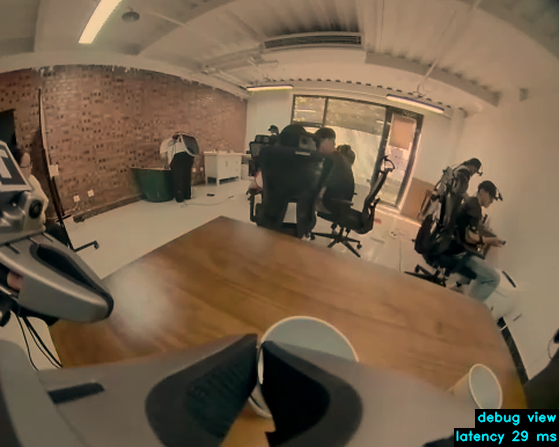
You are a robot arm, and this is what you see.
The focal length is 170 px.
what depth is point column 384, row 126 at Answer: Depth: 3.82 meters.
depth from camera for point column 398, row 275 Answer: Roughly 0.44 meters from the viewpoint.
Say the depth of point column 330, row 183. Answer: Around 1.60 meters.
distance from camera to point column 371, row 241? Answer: Roughly 2.28 meters.
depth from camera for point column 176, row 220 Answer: It's roughly 2.17 meters from the lens.
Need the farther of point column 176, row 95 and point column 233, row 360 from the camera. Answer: The more distant is point column 176, row 95.
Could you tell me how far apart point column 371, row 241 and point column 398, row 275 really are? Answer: They're about 2.06 meters apart.
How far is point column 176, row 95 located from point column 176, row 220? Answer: Roughly 2.69 meters.
